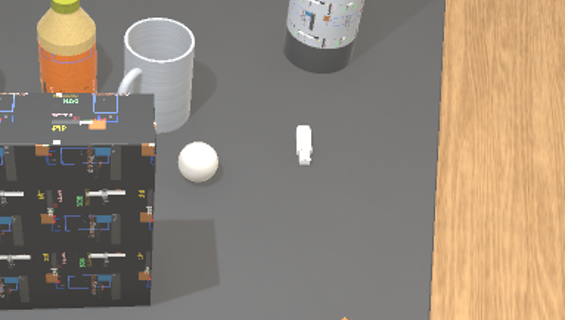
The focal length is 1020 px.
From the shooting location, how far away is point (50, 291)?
945mm

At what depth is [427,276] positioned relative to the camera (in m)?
1.046

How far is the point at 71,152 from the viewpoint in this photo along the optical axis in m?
0.818

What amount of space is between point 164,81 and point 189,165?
96mm

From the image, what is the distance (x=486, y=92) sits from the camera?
272.7 centimetres

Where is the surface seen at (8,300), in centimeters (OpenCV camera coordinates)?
(-25.5, 13.0, 94.7)

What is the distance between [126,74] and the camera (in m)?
1.112

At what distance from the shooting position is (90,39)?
1.098 metres

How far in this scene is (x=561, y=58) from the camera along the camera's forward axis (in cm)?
286.9

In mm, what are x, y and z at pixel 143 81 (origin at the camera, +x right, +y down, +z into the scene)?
(-149, -84, 1094)

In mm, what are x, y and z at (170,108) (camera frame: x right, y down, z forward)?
(-124, -57, 1123)

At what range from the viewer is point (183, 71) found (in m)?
1.097

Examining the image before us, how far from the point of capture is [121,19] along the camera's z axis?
1.278m
